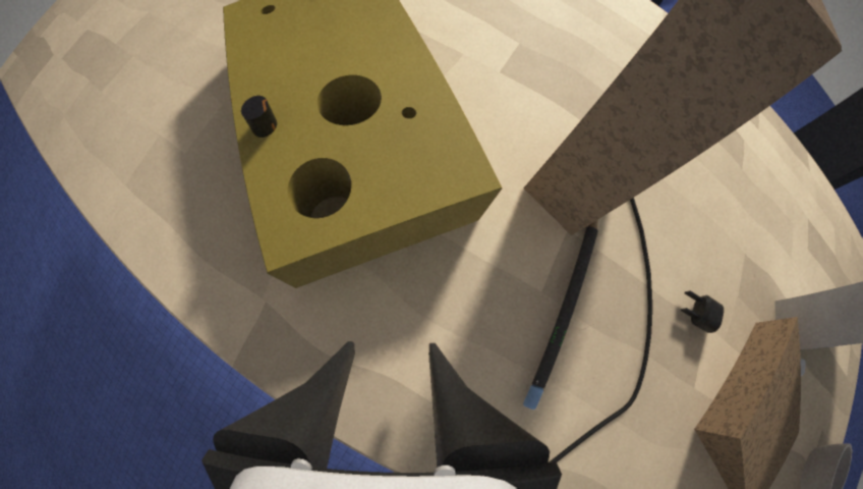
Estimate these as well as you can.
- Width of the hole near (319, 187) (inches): 1 inch
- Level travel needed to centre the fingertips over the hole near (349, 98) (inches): 5 inches
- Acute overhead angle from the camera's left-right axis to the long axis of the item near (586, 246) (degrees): 65 deg
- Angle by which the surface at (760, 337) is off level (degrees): 90 deg
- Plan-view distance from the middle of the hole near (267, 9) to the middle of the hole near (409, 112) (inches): 5 inches
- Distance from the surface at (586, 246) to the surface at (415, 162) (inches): 5 inches
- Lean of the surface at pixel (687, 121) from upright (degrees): 0 deg
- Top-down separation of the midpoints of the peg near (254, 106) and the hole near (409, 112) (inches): 3 inches
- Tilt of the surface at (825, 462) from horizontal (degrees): 82 deg
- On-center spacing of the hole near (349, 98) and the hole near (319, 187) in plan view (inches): 2 inches
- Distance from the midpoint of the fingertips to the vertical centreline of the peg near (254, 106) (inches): 5 inches
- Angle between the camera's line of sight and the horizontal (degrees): 75 deg
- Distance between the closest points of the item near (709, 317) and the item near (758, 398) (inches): 2 inches
